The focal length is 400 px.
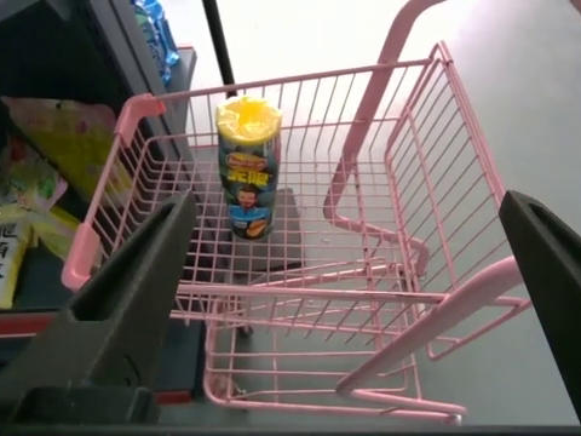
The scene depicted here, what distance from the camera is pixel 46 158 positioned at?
24.33 inches

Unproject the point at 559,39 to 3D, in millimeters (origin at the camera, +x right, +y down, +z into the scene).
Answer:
(1271, -844, 1763)

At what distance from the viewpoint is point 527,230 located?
104 millimetres

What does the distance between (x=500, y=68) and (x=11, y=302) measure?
1.874 metres

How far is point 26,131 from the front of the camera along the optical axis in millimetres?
590

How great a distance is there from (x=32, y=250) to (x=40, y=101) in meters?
0.232

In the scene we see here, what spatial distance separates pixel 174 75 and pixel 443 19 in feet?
5.302

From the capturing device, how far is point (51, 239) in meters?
0.593

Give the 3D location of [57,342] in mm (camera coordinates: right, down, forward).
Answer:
(-42, 23, 75)

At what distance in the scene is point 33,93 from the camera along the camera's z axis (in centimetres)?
56.9

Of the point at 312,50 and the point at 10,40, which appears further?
the point at 312,50

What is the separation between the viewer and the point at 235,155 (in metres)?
0.407

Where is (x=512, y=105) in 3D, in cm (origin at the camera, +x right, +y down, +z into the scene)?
(89.0, -44.9, 151.5)

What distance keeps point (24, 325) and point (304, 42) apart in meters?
1.641

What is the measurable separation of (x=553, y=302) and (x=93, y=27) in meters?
0.585

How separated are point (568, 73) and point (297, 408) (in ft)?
5.729

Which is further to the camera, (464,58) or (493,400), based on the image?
(464,58)

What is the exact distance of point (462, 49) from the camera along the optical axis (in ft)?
5.793

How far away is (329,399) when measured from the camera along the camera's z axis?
2.956 feet

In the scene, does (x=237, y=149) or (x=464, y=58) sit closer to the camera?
(x=237, y=149)

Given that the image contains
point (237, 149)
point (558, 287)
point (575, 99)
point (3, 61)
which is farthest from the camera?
point (575, 99)

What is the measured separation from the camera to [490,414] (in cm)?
89.0

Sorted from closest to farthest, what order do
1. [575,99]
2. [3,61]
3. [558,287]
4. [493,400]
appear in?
[558,287], [3,61], [493,400], [575,99]
